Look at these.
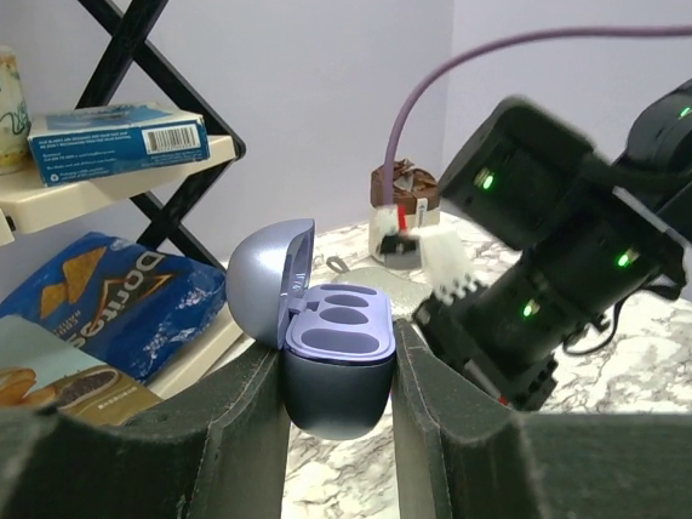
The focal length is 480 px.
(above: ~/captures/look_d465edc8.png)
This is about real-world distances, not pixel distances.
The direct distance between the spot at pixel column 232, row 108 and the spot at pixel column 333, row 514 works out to 0.572 m.
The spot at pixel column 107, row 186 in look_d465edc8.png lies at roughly 0.352 m from the camera.
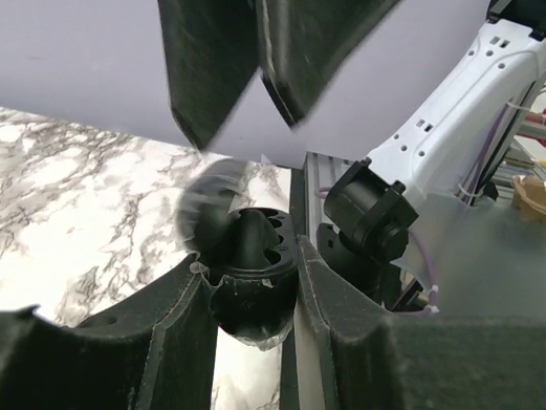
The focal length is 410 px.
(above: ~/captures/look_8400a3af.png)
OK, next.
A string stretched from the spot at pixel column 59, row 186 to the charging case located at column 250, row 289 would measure 0.517 m.
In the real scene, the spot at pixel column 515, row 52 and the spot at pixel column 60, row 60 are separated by 0.648 m, point to point.
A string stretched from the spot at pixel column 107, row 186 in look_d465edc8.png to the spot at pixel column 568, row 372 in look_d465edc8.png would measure 0.471 m.
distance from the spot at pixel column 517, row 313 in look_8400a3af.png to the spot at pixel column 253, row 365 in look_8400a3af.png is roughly 0.358 m
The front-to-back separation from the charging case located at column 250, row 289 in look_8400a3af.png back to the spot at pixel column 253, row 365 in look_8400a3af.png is 0.287 m.
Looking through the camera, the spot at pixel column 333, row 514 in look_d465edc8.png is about 0.351 m away.
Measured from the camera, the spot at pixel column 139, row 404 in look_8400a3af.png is 0.061 m away.
